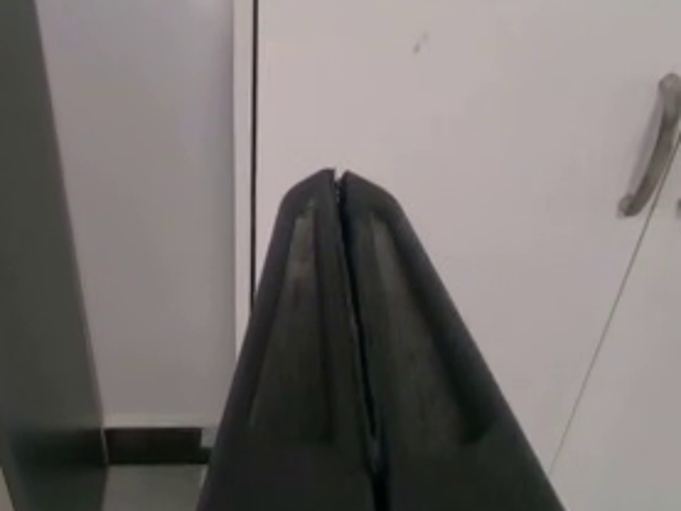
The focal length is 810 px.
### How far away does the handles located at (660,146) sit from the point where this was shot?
Looks like 46.3 centimeters.

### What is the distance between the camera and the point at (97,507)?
Somewhere near 94.5 centimeters.

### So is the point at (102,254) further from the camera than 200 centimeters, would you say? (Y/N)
N

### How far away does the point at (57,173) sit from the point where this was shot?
Roughly 70.9 centimeters.

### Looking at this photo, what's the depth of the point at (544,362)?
The camera is 58.2 centimeters from the point at (544,362).

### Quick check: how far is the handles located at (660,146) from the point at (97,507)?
About 75.6 centimeters apart.

